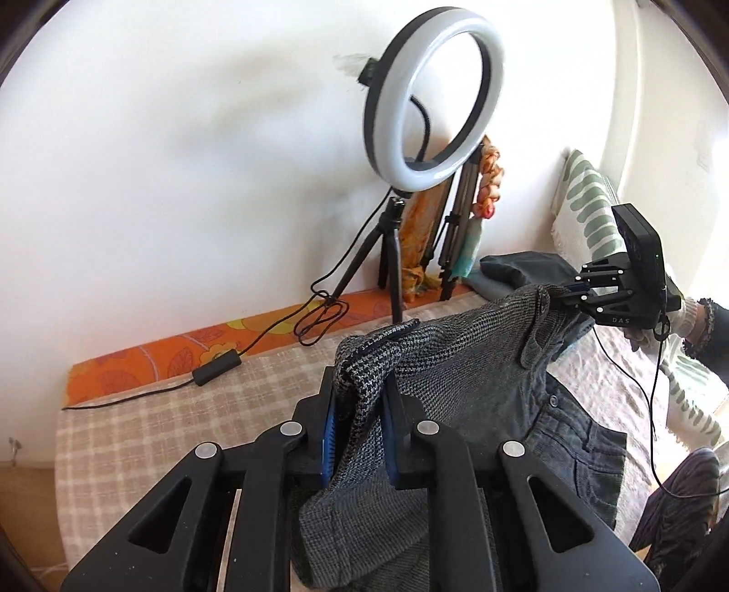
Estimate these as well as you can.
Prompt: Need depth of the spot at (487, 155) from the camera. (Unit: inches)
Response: The spot at (487, 155) sits about 13.8 inches away.

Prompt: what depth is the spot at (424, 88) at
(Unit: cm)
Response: I'd say 32.5 centimetres.

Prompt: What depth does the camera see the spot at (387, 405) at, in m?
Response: Maybe 0.093 metres.

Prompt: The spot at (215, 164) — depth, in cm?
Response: 27.2 centimetres.

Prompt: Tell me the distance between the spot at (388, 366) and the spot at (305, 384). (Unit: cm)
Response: 24.3 centimetres or so.

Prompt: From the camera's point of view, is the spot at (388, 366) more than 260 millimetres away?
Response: nope

